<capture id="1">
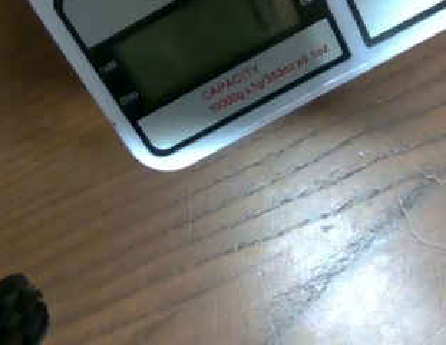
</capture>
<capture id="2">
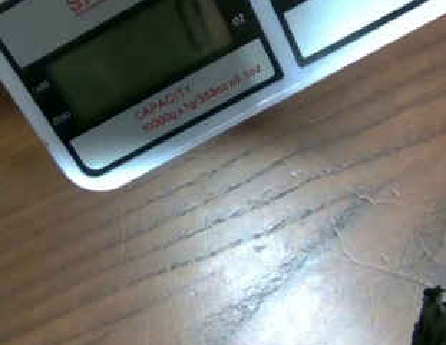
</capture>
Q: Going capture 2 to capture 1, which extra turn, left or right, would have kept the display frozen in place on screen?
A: right
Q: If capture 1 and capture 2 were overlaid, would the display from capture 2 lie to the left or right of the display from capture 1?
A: left
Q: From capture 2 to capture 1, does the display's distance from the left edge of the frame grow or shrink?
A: grow
